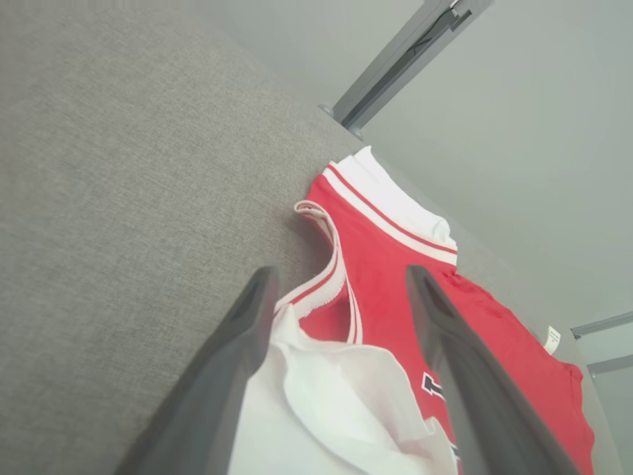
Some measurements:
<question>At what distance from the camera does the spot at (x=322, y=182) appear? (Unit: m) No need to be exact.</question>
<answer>About 0.23 metres</answer>
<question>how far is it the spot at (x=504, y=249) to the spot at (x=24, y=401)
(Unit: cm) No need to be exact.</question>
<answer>About 87 centimetres</answer>
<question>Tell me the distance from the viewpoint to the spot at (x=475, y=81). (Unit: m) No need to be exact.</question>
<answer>About 0.52 metres</answer>
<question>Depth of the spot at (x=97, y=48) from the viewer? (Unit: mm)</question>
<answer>About 188 millimetres</answer>
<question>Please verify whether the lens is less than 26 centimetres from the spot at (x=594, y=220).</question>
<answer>No</answer>
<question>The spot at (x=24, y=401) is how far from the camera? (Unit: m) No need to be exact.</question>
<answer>About 0.10 metres</answer>
